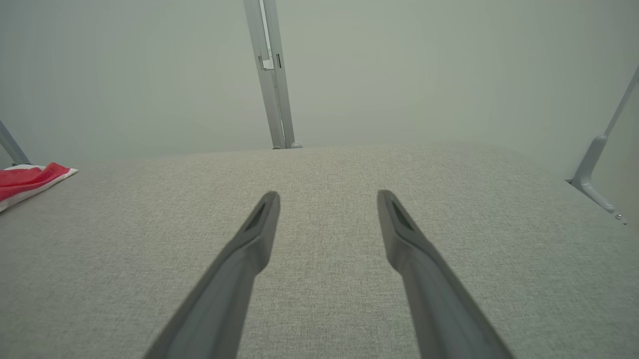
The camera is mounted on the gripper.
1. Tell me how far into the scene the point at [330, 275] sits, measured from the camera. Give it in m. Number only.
0.224
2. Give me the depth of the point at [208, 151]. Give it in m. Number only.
0.797
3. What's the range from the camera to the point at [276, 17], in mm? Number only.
613
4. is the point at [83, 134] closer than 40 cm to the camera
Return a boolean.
False
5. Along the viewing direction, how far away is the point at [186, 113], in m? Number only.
0.738
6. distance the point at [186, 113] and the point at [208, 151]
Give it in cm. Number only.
12.9
